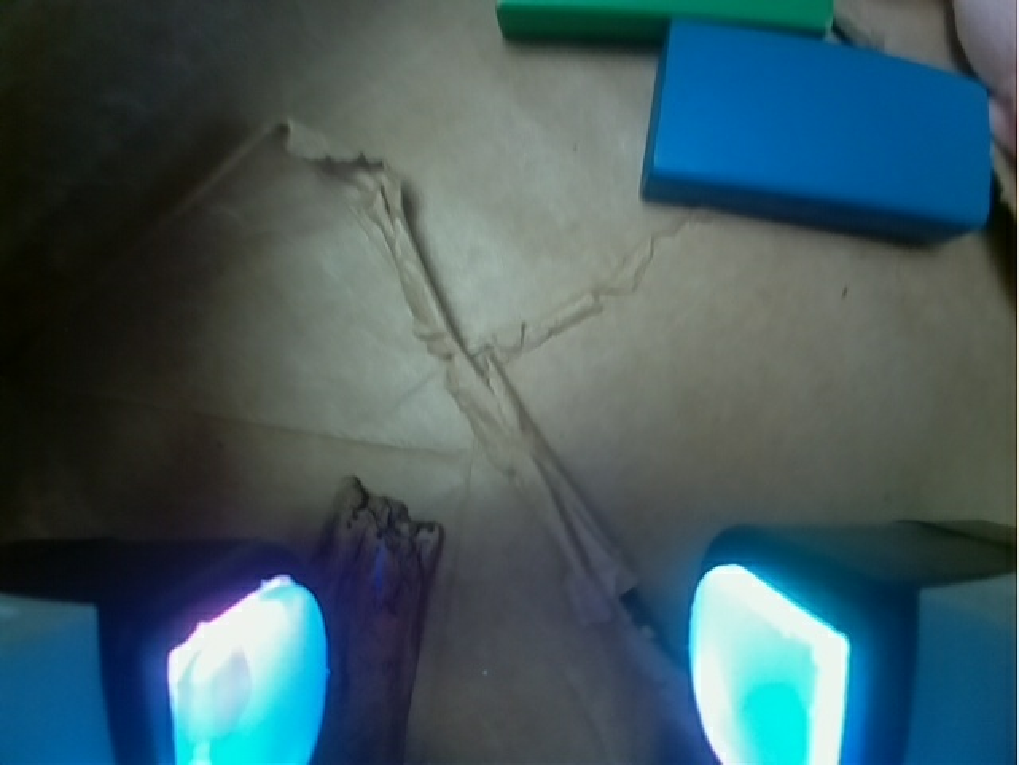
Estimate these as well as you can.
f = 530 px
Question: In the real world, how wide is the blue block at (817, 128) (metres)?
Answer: Roughly 0.032 m.

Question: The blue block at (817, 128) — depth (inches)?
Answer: Roughly 3.4 in.

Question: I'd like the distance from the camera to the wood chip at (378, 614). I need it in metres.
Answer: Roughly 0.105 m.

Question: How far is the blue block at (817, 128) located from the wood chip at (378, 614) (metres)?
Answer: Roughly 0.122 m.

